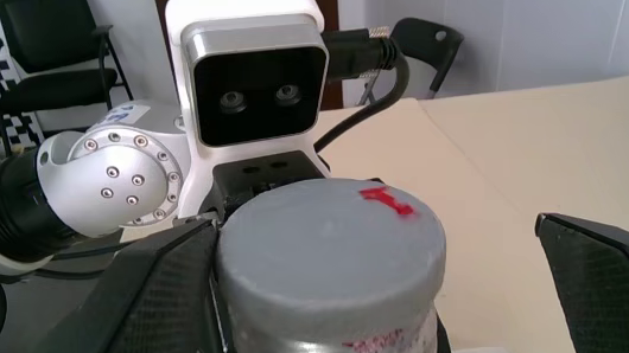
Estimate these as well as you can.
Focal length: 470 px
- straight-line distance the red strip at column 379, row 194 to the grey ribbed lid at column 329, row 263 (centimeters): 2.7
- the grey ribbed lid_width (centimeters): 4.5
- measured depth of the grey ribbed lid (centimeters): 9.1
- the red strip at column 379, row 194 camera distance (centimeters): 11.3
